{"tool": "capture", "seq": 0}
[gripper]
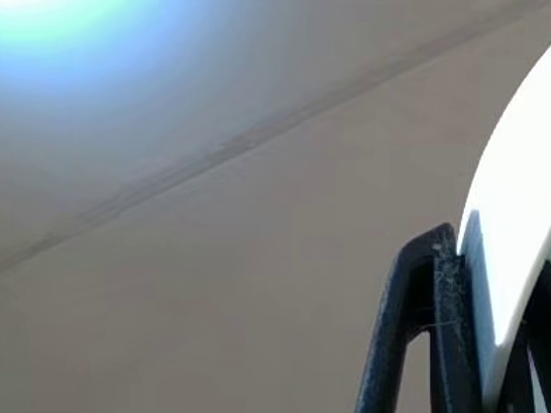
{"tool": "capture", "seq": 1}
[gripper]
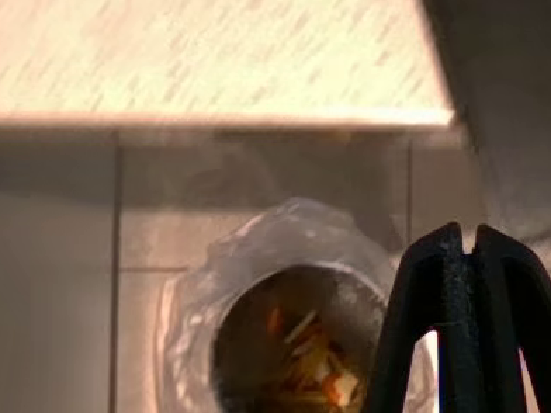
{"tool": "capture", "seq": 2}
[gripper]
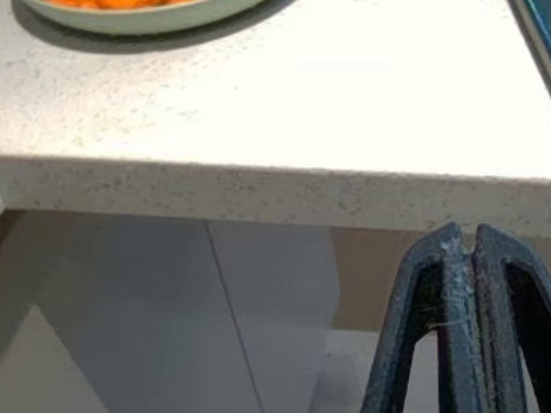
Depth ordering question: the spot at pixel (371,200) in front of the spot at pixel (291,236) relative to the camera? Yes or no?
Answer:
Yes
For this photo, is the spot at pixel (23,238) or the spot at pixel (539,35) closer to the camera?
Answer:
Of the two, the spot at pixel (23,238) and the spot at pixel (539,35), the one nearest the camera is the spot at pixel (539,35).
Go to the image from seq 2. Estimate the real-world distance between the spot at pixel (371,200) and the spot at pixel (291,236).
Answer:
The actual distance between the spot at pixel (371,200) and the spot at pixel (291,236) is close to 25.1in.
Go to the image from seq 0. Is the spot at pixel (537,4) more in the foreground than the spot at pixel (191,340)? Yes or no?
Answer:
No
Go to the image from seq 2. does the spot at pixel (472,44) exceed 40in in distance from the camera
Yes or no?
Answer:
No
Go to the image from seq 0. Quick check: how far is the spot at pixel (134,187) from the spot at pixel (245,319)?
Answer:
The vector from the spot at pixel (134,187) to the spot at pixel (245,319) has a length of 4.5in.
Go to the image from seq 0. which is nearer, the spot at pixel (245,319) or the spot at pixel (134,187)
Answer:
Of the spot at pixel (245,319) and the spot at pixel (134,187), the shallower in depth is the spot at pixel (245,319).
